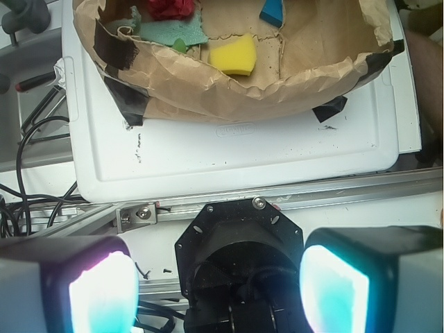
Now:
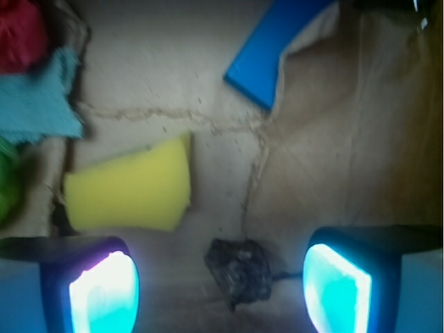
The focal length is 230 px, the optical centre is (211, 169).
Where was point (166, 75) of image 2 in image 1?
[236, 19]
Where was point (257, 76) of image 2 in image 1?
[274, 10]
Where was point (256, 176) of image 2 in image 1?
[281, 55]
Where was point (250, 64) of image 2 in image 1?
[271, 6]
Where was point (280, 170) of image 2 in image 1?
[291, 51]
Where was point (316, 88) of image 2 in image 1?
[299, 13]
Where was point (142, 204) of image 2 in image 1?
[237, 59]
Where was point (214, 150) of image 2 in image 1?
[260, 48]
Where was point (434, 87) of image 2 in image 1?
[346, 0]
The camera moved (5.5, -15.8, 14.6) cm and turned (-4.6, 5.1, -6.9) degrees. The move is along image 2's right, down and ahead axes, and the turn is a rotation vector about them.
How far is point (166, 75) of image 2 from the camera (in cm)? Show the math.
In image 1: (236, 19)
Lens distortion: too large to triangulate
Depth ≈ 12.2 cm
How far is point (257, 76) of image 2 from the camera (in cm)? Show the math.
In image 1: (274, 10)
Lens distortion: too large to triangulate
Depth ≈ 10.6 cm
